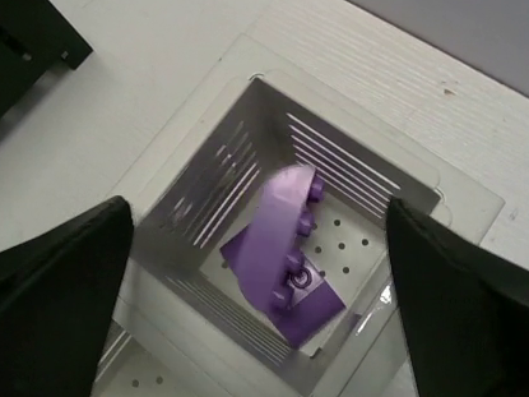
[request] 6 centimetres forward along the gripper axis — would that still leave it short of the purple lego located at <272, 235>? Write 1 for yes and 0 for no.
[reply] 0
